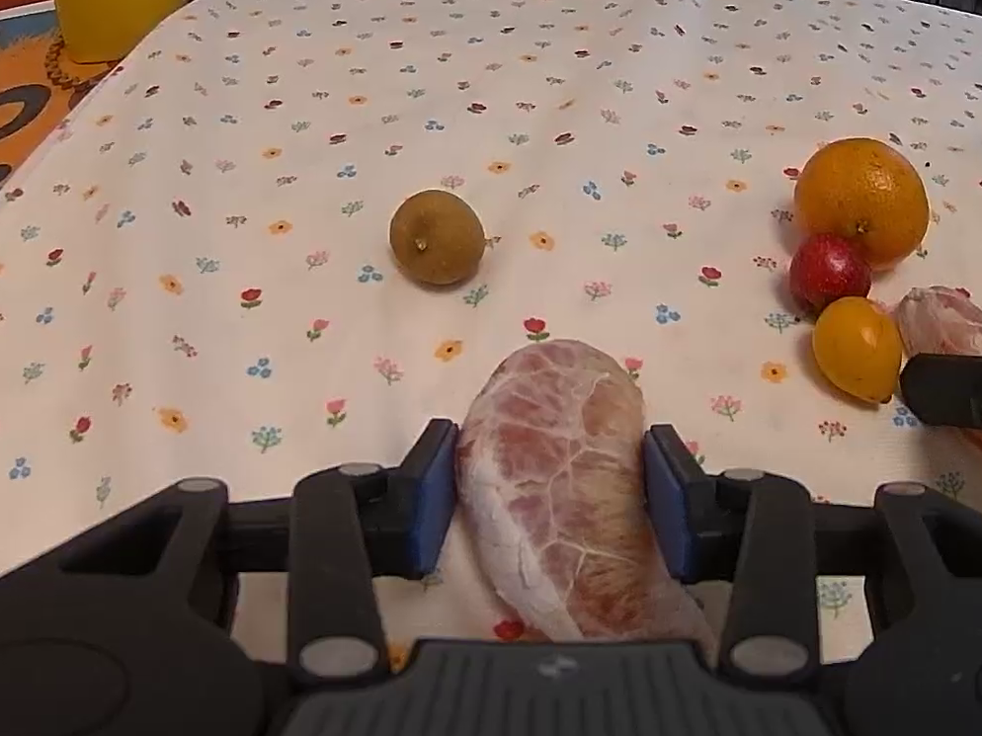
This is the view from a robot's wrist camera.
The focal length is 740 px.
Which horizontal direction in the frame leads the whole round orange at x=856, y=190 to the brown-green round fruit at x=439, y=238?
left
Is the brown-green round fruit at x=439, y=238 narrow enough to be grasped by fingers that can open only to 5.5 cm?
Yes
